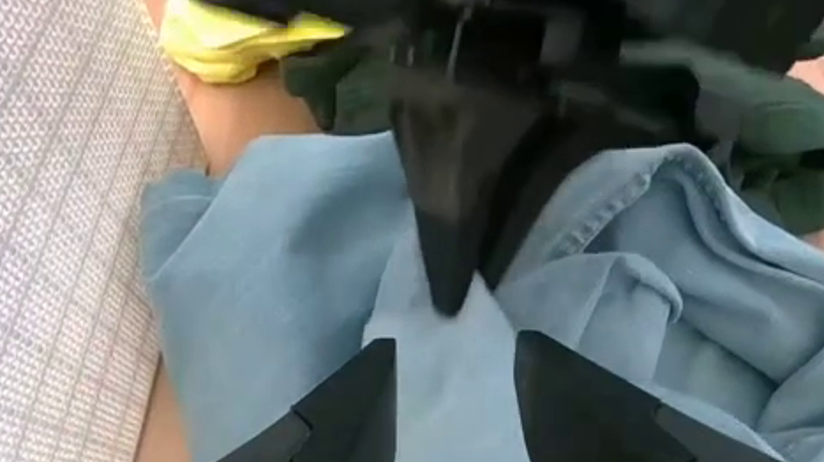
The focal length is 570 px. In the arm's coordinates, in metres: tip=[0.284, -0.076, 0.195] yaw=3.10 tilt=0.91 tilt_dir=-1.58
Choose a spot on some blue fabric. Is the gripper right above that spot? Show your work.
Blue fabric: pixel (657, 277)
Spot straight below the gripper: (450, 457)
Error right in the image ~ 0.090 m
Error up in the image ~ 0.080 m
Image right, in the arm's axes = (cos(yaw), sin(yaw)) = (cos(3.10), sin(3.10)) = (-0.999, 0.042)
Image up, in the arm's axes = (-sin(yaw), cos(yaw)) = (-0.042, -0.999)
Move = error right * image right + error up * image up = 0.090 * (-0.999, 0.042) + 0.080 * (-0.042, -0.999) = (-0.093, -0.076) m
Target = tip + move = (0.284, -0.076) + (-0.093, -0.076) = (0.191, -0.152) m
Length of the move = sqrt((-0.093)**2 + (-0.076)**2) = 0.120 m
Lined up (within 0.02 m)? 0.120 >= 0.02, so no
